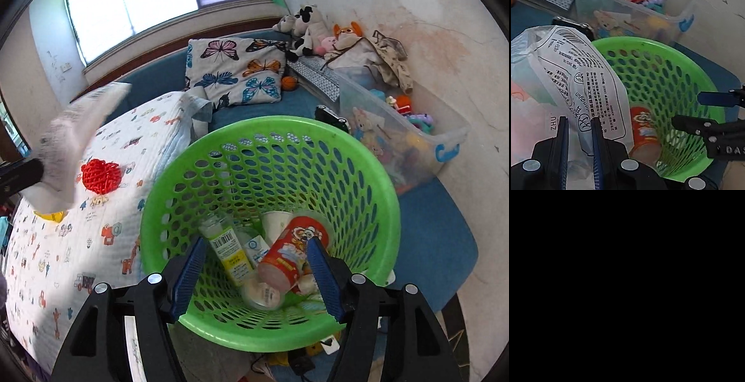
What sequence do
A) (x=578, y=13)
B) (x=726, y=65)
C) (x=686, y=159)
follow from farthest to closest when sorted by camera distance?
(x=726, y=65), (x=578, y=13), (x=686, y=159)

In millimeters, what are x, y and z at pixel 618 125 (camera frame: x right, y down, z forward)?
(-7, 22, 159)

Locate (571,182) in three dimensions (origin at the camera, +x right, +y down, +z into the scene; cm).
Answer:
(-3.8, 6.5, 14.9)

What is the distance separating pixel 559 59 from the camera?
0.14 m

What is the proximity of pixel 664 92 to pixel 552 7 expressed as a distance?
0.72 m

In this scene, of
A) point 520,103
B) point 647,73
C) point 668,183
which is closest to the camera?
point 668,183

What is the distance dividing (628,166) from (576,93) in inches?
2.85

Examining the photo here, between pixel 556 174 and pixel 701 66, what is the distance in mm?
892

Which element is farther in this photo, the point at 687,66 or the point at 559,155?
the point at 687,66

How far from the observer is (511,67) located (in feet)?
0.41

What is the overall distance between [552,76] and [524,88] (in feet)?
0.06

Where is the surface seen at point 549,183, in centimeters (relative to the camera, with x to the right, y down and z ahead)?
(-2.6, 3.3, 7.1)

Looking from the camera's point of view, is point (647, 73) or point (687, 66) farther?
point (647, 73)

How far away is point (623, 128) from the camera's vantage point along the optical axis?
16.2 centimetres

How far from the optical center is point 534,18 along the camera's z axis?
0.93 meters

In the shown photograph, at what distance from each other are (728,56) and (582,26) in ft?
2.06

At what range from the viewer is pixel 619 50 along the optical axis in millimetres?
399

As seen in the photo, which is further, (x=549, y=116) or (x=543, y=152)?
(x=549, y=116)

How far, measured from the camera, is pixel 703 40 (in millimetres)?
904

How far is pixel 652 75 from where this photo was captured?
0.44 meters

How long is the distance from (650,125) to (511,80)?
0.32 m

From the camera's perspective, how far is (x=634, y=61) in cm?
42.3

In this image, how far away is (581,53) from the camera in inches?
5.91
